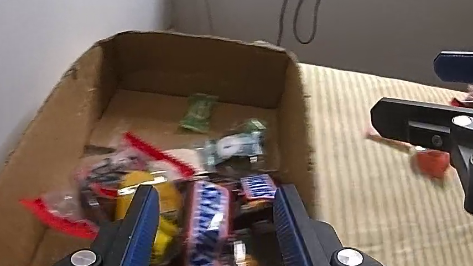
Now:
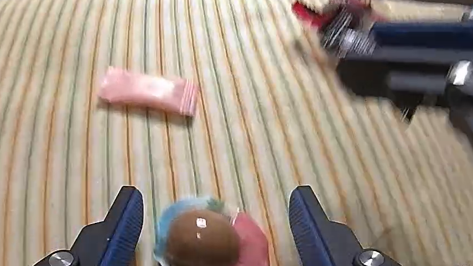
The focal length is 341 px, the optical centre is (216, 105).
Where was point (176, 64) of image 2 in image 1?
hidden
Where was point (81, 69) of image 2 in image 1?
[351, 120]
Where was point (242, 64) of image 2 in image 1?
hidden
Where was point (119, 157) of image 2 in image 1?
[382, 167]
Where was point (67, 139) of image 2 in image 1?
[354, 155]
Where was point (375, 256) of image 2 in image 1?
on the gripper
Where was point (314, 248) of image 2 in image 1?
on the gripper
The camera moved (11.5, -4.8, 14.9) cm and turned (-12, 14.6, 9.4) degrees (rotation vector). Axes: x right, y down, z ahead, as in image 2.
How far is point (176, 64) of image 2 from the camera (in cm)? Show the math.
Same point in image 1: hidden, so can't triangulate
Depth by eye ≈ 18.4 cm
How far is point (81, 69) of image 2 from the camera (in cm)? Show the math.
Same point in image 1: (351, 120)
Lens distortion: too large to triangulate
Depth by eye ≈ 17.3 cm
